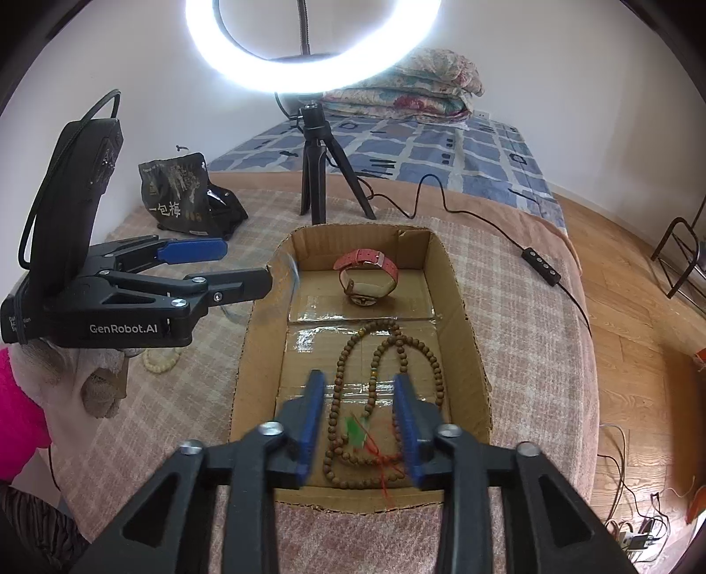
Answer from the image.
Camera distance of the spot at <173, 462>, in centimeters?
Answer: approximately 5.5cm
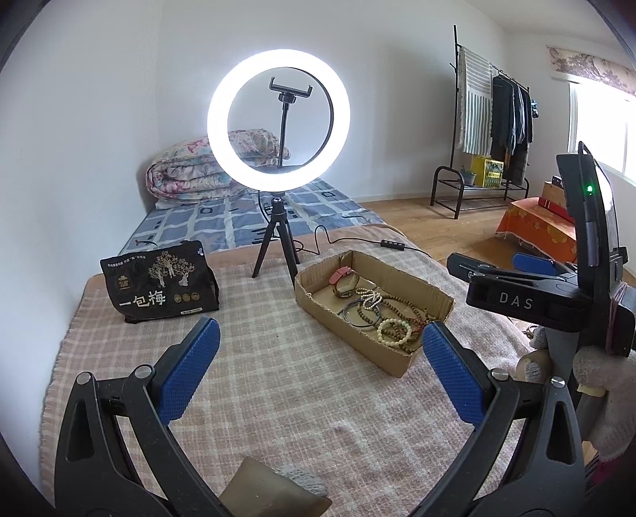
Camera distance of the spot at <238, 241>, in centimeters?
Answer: approximately 76.0cm
